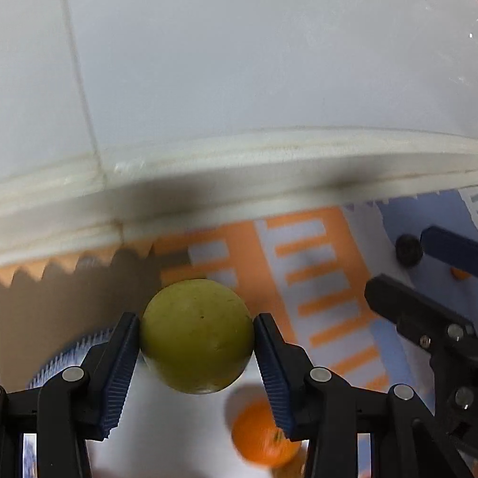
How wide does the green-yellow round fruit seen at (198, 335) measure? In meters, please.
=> about 0.042 meters
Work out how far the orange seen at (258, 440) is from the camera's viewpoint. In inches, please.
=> about 4.6 inches
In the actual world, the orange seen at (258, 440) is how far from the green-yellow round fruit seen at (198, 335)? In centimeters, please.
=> about 7.4 centimeters
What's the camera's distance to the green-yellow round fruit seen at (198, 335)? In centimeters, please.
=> about 9.5 centimeters
